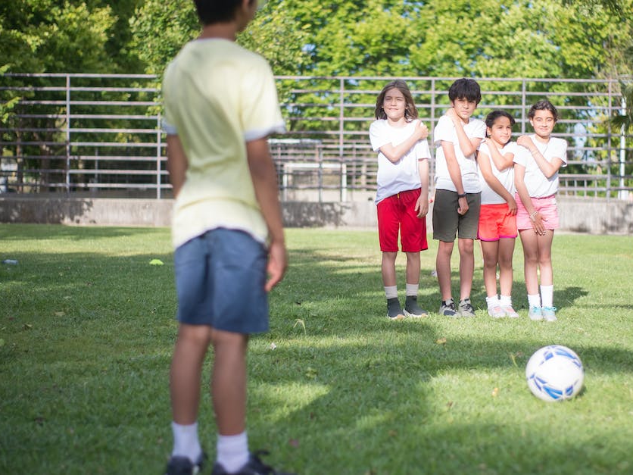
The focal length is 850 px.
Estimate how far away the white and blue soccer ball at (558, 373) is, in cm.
437.1
